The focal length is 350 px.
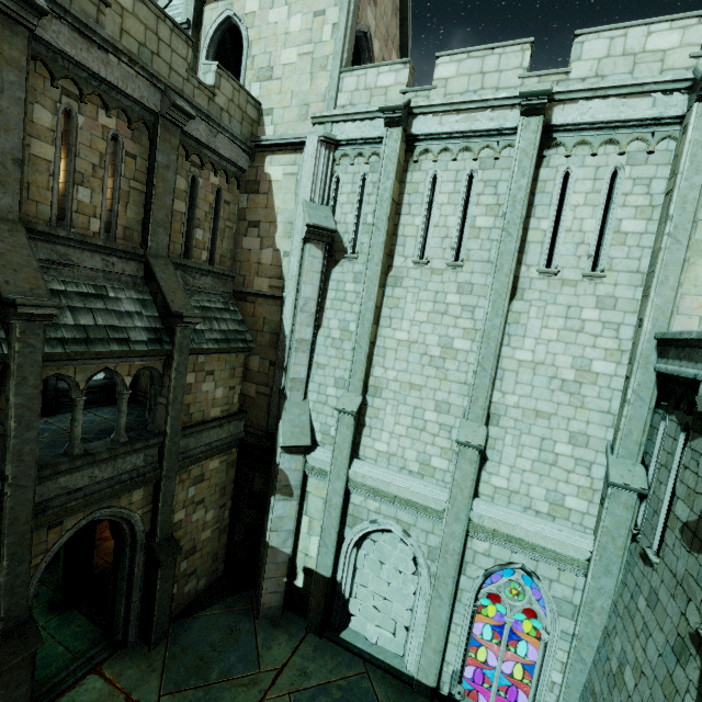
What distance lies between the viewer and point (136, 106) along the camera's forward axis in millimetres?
8375

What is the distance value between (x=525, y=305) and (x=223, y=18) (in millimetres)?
14111

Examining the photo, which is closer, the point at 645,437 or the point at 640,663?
the point at 640,663

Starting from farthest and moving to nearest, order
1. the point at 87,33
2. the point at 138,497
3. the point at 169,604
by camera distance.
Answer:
the point at 169,604, the point at 138,497, the point at 87,33

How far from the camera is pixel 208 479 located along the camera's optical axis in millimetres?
10961

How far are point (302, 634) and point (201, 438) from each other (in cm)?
674

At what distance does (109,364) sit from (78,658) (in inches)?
319

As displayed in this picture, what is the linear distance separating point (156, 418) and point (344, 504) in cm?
586

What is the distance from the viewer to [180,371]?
914 cm

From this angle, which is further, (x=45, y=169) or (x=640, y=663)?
(x=45, y=169)

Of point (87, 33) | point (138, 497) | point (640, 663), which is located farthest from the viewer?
point (138, 497)

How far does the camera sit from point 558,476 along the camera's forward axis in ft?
27.6

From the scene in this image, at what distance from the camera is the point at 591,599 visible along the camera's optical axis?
7793 millimetres

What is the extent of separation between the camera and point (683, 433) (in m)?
6.37

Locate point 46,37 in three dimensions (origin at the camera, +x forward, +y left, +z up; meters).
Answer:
(6.58, 5.71, 5.87)

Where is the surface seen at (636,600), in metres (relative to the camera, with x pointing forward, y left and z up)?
(6.75, -5.49, -4.80)

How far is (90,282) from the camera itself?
312 inches

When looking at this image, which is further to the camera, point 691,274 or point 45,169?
point 691,274

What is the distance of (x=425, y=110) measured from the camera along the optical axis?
9.46 metres

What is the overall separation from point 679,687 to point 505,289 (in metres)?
7.34

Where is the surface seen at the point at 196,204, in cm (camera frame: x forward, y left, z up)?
(1043, 458, 435)

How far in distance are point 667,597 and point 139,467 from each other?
11.1m

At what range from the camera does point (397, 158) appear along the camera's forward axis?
954 centimetres
